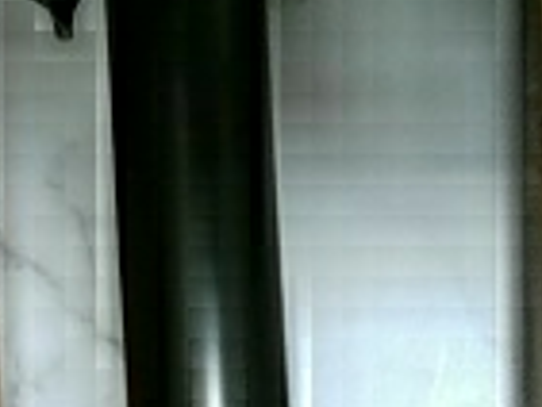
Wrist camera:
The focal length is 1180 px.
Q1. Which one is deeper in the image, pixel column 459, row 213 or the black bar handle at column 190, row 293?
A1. Pixel column 459, row 213

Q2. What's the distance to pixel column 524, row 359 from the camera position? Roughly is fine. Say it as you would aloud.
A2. Twenty-three centimetres

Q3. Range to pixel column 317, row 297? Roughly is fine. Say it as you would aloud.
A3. Twenty-three centimetres

